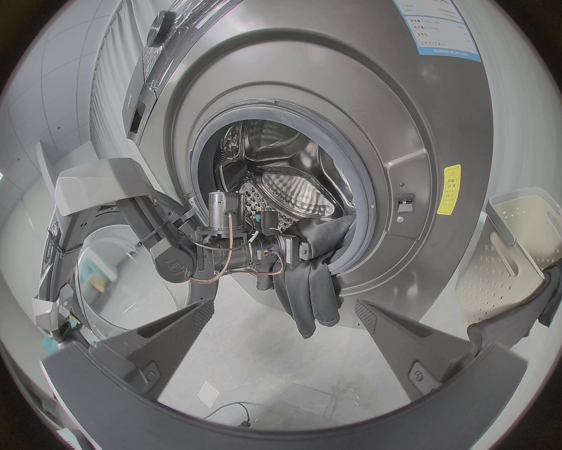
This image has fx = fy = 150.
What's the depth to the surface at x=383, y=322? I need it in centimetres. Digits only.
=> 6.1
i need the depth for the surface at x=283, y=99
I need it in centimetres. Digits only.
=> 12.4
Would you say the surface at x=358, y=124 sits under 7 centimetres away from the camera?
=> No
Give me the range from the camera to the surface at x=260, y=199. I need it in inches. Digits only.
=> 22.8
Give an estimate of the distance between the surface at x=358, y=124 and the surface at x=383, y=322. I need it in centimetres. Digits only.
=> 15.2
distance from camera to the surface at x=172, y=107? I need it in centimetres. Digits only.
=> 16.5
